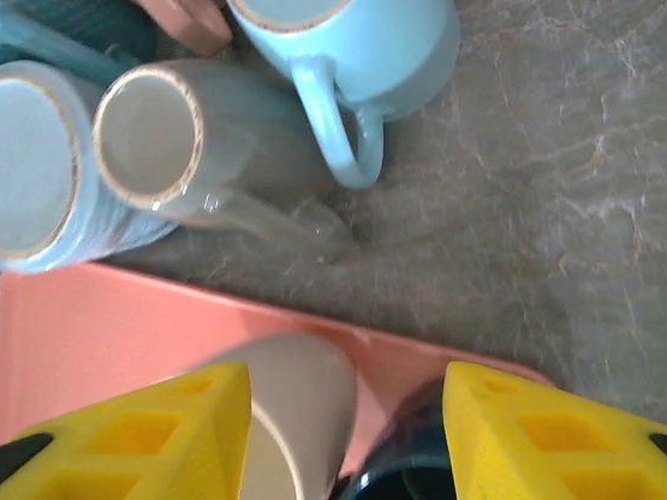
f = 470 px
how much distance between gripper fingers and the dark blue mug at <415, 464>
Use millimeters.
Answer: approximately 87 millimeters
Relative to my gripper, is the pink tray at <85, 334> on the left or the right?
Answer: left
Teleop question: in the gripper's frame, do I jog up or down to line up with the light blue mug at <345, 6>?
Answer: up
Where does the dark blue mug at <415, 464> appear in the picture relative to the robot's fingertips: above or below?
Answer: below
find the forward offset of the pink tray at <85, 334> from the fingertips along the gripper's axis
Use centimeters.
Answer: approximately 18 centimeters
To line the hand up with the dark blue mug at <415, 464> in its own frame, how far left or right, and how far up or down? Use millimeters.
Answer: right 23 millimeters, down 76 millimeters
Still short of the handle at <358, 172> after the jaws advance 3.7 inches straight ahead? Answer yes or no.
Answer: yes
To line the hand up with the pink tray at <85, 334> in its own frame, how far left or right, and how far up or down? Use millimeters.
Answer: left 178 millimeters, down 144 millimeters
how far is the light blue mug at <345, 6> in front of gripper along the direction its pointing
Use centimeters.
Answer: approximately 9 centimeters
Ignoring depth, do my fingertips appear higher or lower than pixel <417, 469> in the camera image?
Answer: higher
